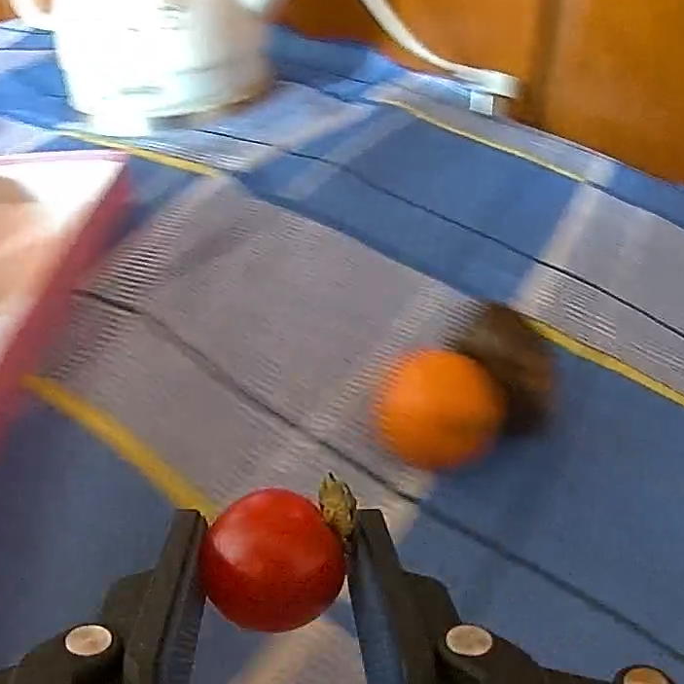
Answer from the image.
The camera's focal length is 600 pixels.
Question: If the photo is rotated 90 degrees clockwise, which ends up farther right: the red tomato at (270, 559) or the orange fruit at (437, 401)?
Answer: The orange fruit

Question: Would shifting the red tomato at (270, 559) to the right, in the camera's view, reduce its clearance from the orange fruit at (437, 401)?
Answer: Yes

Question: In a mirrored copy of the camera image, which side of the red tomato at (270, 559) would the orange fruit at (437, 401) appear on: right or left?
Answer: Left

